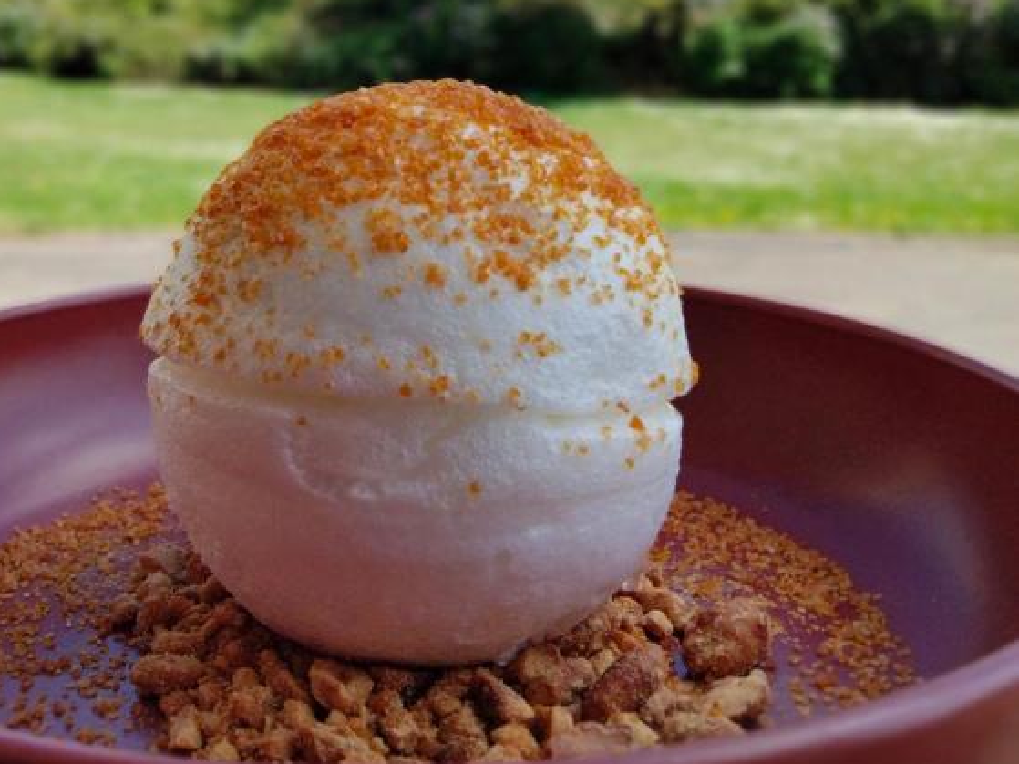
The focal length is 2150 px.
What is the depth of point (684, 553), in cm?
32.0
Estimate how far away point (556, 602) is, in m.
0.28
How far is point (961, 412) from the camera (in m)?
0.32
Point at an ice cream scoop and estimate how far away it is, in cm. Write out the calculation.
Position in the image: (422, 376)
Endpoints: (416, 660), (422, 86)
Span in pixels = sqrt((422 - 416)^2 + (660 - 86)^2) = 574 px
Real span ≈ 7.3 cm
Distance from the camera = focal length * real span / span in pixels = 2150 * 7.3 / 574 = 27.3 cm
